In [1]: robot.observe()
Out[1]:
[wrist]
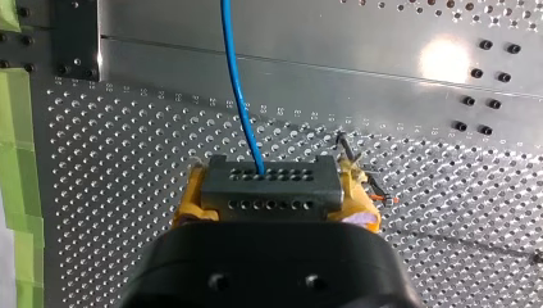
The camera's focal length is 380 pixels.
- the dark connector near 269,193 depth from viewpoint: 11.5 centimeters.
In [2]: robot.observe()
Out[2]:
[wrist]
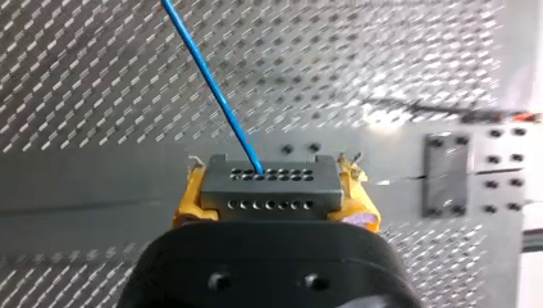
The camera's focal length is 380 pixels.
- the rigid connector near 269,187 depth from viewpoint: 11.7 centimeters.
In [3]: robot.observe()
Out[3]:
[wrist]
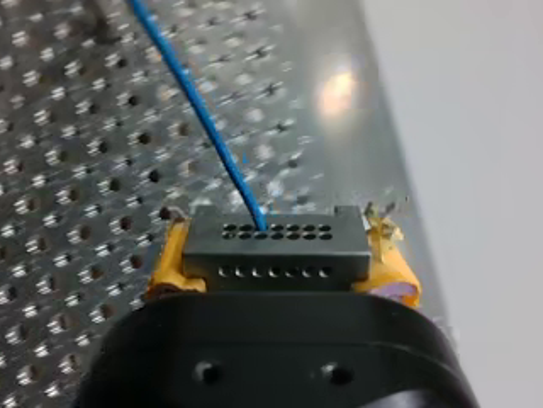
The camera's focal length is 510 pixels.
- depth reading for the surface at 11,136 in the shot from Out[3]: 24.9 centimeters.
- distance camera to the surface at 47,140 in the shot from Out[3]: 25.1 centimeters.
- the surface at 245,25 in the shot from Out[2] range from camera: 40.4 centimeters.
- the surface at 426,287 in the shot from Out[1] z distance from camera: 52.0 centimeters.
